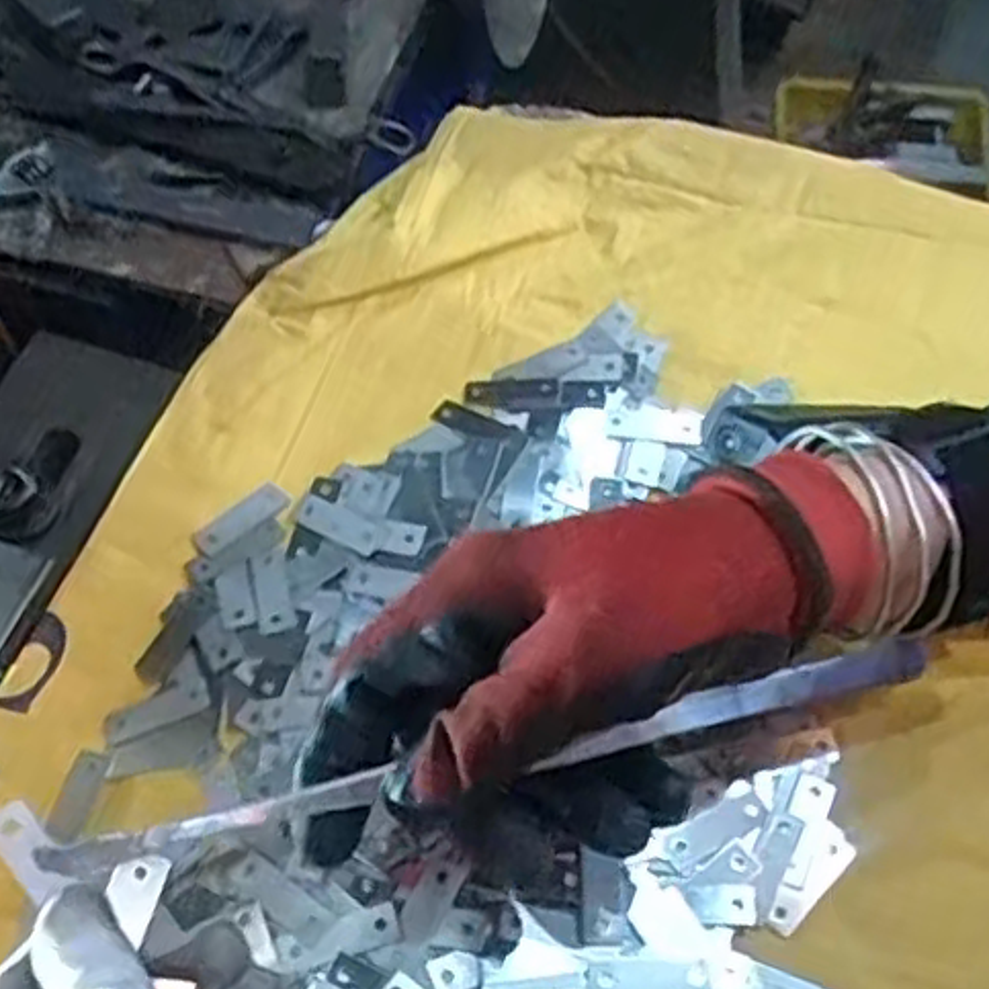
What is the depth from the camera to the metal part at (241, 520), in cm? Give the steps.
Edge pixels: (195, 549), (285, 491)
Actual size across the view ~ 3.8 cm
Size in pixels = sqrt((285 - 195)**2 + (549 - 491)**2) = 107 px
Focal length ~ 1140 px
Depth = focal length * actual size / size in pixels = 1140 * 3.8 / 107 = 40.5 cm
